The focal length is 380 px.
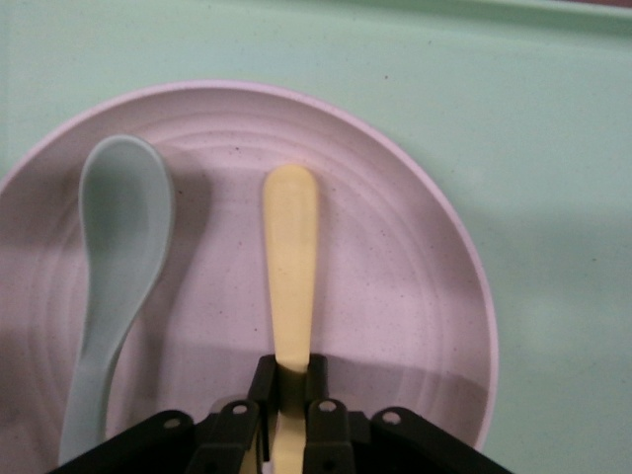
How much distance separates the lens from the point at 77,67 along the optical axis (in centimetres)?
15.6

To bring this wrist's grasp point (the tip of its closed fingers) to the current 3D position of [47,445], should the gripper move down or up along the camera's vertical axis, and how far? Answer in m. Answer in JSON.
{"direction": "down", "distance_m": 0.025}

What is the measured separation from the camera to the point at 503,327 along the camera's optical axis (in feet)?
0.521

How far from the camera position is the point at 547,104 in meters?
0.149

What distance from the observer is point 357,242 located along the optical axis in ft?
0.503

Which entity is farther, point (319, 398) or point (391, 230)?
point (391, 230)

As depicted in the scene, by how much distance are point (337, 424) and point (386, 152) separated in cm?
8.6

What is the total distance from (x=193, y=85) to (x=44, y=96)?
7.8 cm

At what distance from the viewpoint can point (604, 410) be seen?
6.28 inches

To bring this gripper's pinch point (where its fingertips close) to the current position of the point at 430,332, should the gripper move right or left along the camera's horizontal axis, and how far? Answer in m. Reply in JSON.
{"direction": "right", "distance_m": 0.056}

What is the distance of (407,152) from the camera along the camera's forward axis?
153mm

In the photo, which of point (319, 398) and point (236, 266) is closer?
point (319, 398)

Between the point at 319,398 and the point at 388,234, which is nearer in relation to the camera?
the point at 319,398

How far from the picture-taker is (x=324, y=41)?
15.0 cm

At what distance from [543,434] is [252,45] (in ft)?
0.663

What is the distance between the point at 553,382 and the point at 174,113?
0.186 metres

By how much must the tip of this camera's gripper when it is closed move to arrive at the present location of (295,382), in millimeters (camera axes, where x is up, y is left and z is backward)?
(5, -2, 18)

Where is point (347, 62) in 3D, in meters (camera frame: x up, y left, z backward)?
(0.070, -0.011, -0.151)

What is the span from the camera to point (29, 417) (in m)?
0.154

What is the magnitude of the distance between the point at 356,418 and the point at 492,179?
104 millimetres

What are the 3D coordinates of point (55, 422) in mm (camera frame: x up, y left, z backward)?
(-76, 109, -157)

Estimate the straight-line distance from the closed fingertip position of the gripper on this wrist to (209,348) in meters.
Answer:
0.038

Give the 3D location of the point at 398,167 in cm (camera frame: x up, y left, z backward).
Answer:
(2.4, -2.7, -13.0)

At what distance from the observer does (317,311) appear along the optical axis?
15.6 centimetres
